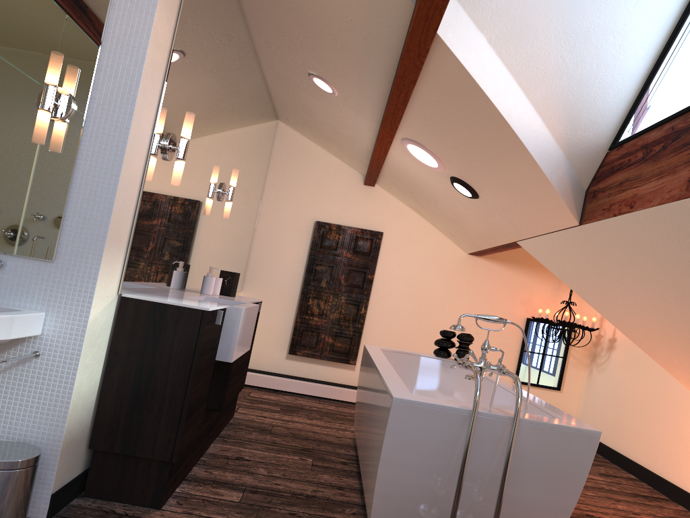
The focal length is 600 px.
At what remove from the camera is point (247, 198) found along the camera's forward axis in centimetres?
493

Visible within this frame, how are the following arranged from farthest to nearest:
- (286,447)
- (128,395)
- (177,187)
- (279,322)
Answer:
(279,322) → (286,447) → (177,187) → (128,395)

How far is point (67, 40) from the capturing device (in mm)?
2221

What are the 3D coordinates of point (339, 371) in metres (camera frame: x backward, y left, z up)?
(-5.69, 0.05, -0.85)

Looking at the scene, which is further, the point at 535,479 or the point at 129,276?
the point at 129,276

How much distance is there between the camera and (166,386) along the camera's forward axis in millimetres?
2452

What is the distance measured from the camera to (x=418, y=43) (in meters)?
2.42

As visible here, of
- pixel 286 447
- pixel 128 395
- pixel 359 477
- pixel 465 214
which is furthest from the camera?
pixel 465 214

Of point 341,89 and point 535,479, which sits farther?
point 341,89

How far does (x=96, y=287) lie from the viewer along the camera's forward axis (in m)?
2.20

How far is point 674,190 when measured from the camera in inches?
89.5

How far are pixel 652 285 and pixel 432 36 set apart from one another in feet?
4.86

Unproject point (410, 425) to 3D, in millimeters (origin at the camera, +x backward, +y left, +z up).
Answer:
(-2257, -246, -540)

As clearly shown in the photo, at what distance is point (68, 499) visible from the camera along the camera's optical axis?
2367 millimetres

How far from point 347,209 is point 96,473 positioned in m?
3.71

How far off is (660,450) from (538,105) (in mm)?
2889

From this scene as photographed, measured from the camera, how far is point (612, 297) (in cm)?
316

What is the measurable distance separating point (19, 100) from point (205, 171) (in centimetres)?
124

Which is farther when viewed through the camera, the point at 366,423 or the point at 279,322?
the point at 279,322

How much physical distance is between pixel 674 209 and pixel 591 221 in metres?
0.72

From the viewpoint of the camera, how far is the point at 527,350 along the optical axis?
8.28ft

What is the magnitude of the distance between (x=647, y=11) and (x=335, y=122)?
97.2 inches

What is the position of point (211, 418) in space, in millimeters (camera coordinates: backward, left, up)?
(-3276, 734, -743)
